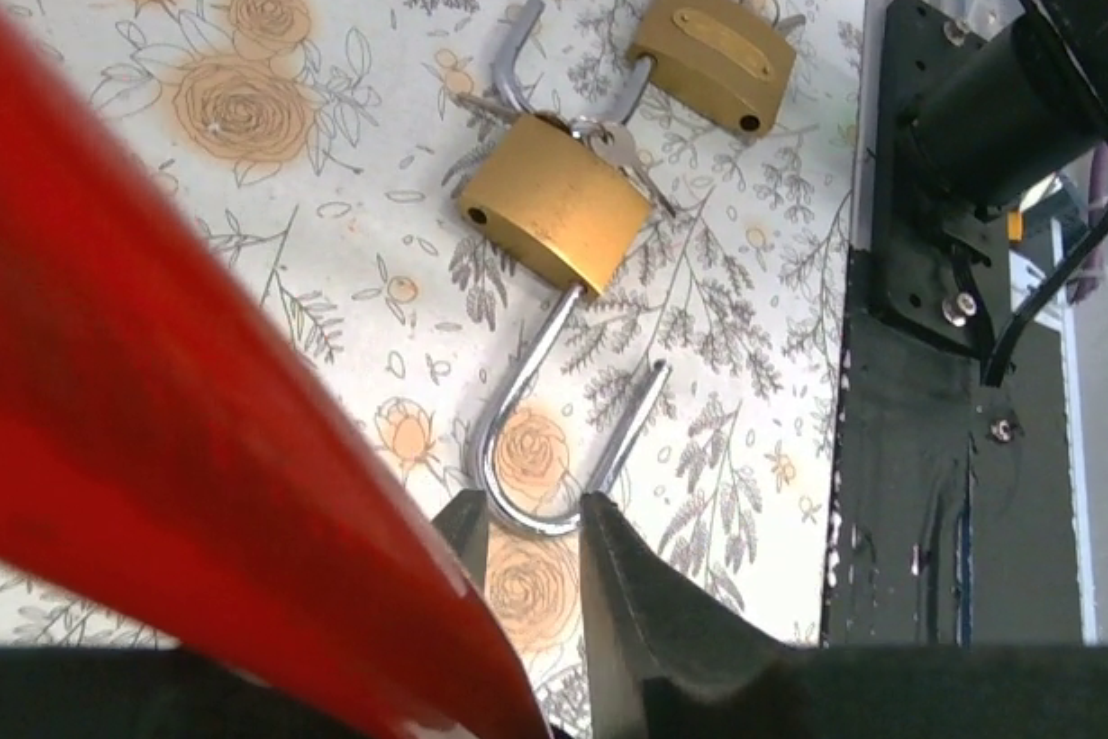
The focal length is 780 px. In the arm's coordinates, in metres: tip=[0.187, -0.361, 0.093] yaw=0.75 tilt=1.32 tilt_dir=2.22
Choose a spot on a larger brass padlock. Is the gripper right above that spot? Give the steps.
Larger brass padlock: at (723, 60)
Where the gripper would land: (433, 583)
Error right in the picture ≈ 0.099 m
Error up in the picture ≈ 0.212 m
Picture right, in the arm's axes = (cos(yaw), sin(yaw)) = (cos(0.75), sin(0.75)) = (0.732, 0.682)
Picture up, in the arm's axes = (-sin(yaw), cos(yaw)) = (-0.682, 0.732)
Move = error right × picture right + error up × picture up = 0.099 × (0.732, 0.682) + 0.212 × (-0.682, 0.732) = (-0.072, 0.223) m
New position = tip + move = (0.187, -0.361) + (-0.072, 0.223) = (0.115, -0.138) m
Distance to move = √((-0.072)² + 0.223²) = 0.234 m
Lined up (within 0.02 m)? 0.234 ≥ 0.02, so no
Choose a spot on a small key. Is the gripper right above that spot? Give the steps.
Small key: at (606, 136)
Where the gripper would land: (433, 583)
Error right in the picture ≈ 0.050 m
Error up in the picture ≈ 0.164 m
Picture right, in the arm's axes = (cos(yaw), sin(yaw)) = (cos(0.75), sin(0.75)) = (0.732, 0.682)
Picture up, in the arm's axes = (-sin(yaw), cos(yaw)) = (-0.682, 0.732)
Move = error right × picture right + error up × picture up = 0.050 × (0.732, 0.682) + 0.164 × (-0.682, 0.732) = (-0.075, 0.154) m
New position = tip + move = (0.187, -0.361) + (-0.075, 0.154) = (0.112, -0.207) m
Distance to move = √((-0.075)² + 0.154²) = 0.171 m
Lined up (within 0.02 m)? 0.171 ≥ 0.02, so no
